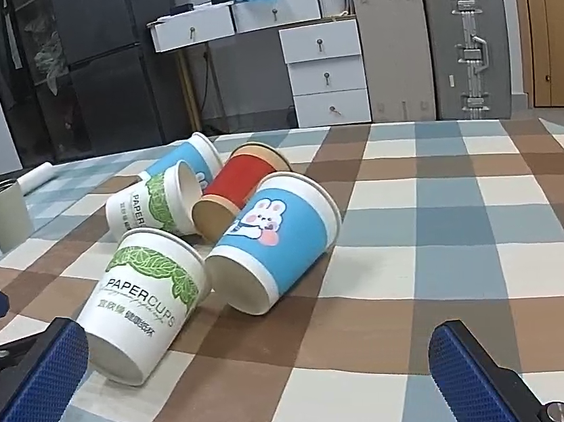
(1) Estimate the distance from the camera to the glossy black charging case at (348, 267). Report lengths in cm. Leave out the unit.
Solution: Not visible
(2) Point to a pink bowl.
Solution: Pink bowl not visible
